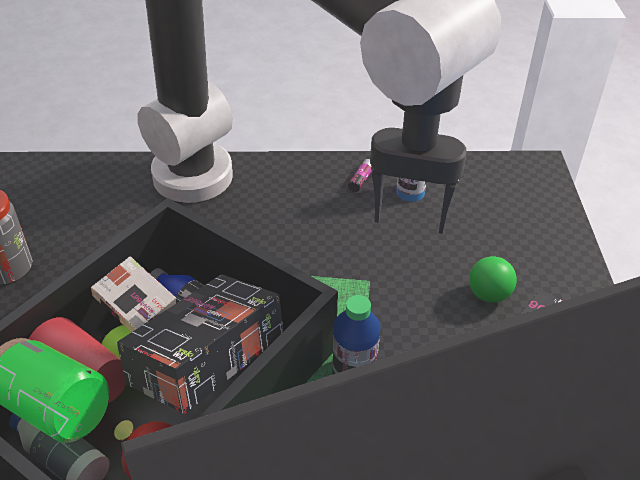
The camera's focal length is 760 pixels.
Measured from the camera, the farther of the bottle seen at 355,335 and the battery seen at 360,176 is the battery.
Measured from the camera, the farther of the ball seen at 492,279 and pixel 331,162 is pixel 331,162.
Measured from the camera, the farther of pixel 528,281 and pixel 509,32 is pixel 509,32.
Measured from the camera, the farther of pixel 136,238 and pixel 255,132 is pixel 255,132.
Measured from the camera, the farther of pixel 489,225 and pixel 20,446 is pixel 489,225.
